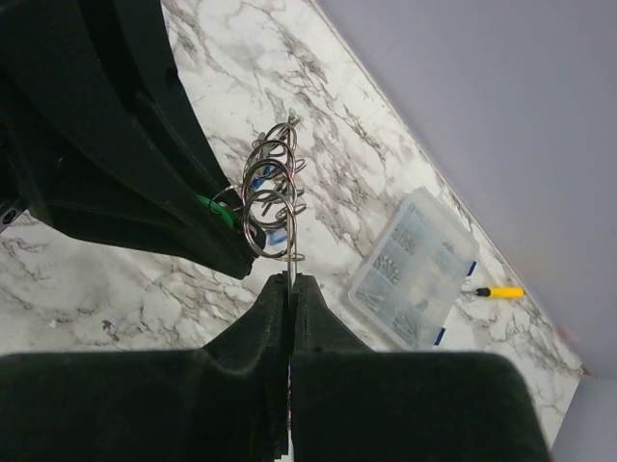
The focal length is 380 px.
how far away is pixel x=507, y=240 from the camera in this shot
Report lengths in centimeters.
Looking through the camera, pixel x=507, y=240 is about 62.0 centimetres away.
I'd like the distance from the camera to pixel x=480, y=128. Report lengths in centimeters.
The camera depth at pixel x=480, y=128 is 53.3 centimetres.
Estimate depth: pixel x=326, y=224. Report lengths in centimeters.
The depth of pixel x=326, y=224 is 50.7 centimetres.
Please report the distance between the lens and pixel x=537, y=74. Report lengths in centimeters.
The depth of pixel x=537, y=74 is 44.1 centimetres.
